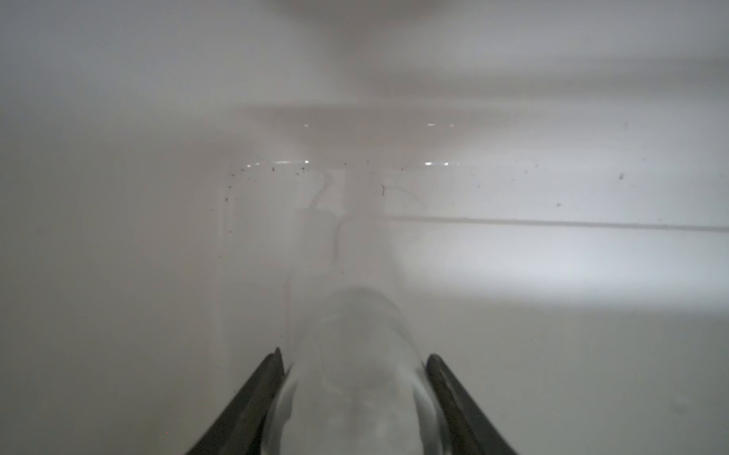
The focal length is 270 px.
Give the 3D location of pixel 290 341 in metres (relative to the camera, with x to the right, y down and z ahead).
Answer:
(-0.033, 0.047, 0.119)

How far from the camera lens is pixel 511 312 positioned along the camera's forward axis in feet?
0.373

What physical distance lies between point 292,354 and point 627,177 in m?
0.147

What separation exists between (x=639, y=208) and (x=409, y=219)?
85mm

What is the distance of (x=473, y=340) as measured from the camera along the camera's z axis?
0.116 metres

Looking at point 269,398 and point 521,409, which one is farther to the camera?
point 521,409

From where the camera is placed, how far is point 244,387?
0.254 feet

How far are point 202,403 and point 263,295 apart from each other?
0.191 feet

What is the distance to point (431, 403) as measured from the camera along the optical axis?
82 millimetres

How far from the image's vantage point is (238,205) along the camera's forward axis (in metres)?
0.111

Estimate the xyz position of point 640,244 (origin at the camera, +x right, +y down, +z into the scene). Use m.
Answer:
(0.105, 0.006, 0.107)

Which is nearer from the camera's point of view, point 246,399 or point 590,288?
point 246,399

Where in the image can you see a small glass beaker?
(354,319)

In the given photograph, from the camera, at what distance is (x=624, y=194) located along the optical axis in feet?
0.340

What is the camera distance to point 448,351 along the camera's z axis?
0.116 m

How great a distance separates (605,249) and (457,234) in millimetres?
56

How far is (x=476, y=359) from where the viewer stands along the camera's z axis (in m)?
0.117
